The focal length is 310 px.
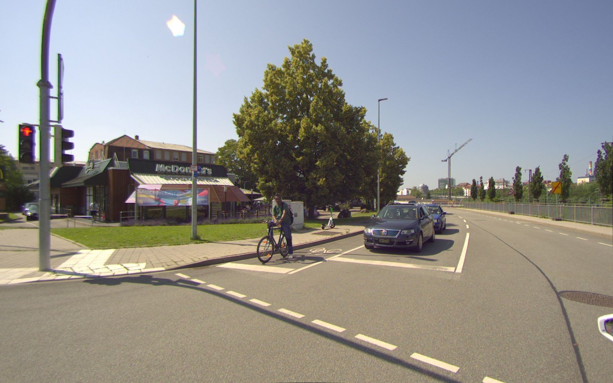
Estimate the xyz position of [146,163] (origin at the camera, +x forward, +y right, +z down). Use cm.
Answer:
(2838, -1464, -262)

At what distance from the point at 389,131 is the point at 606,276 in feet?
115

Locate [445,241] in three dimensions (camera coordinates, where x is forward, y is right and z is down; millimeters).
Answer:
(11401, 4943, 1658)

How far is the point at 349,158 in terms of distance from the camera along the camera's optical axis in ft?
72.0

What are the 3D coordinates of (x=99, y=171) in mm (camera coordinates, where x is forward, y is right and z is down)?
(27072, -18010, -1852)

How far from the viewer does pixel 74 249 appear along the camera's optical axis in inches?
334

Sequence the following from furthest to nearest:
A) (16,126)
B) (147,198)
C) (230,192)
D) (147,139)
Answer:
(147,139) > (230,192) > (147,198) > (16,126)

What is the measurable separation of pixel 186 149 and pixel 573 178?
7467cm

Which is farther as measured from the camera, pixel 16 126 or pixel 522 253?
pixel 522 253

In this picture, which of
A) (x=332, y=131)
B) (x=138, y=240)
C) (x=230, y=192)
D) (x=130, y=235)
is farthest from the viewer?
(x=230, y=192)

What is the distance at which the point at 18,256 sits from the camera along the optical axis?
7.76m

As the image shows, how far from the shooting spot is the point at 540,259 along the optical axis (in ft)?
26.3

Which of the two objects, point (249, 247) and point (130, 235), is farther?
point (130, 235)

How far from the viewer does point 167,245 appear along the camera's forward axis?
9.29 m

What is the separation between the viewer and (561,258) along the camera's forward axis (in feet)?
27.1

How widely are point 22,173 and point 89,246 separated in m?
75.0

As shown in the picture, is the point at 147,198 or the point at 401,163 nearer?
the point at 147,198

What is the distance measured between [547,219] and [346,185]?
565 inches

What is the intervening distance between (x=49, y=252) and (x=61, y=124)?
3.40 metres

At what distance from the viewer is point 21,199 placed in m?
50.8

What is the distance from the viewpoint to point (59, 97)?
7.01 m

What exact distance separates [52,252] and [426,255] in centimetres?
992

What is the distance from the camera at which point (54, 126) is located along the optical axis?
692cm
